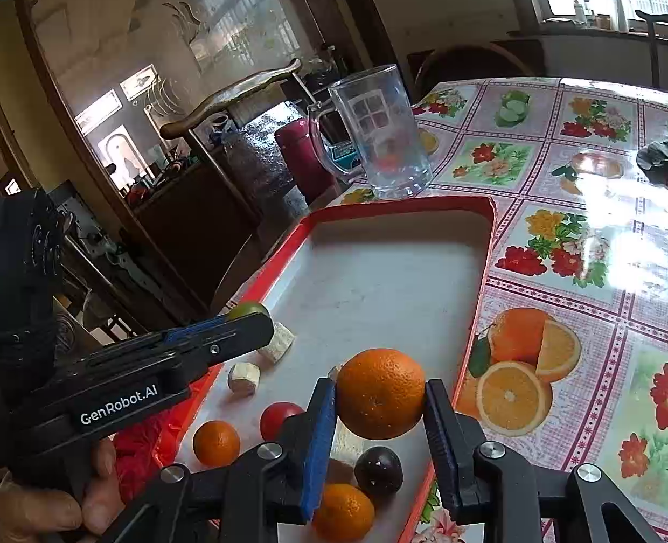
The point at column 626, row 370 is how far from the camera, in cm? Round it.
~13 cm

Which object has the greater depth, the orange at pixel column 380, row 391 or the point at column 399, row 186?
the point at column 399, row 186

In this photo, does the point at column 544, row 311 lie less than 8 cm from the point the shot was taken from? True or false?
false

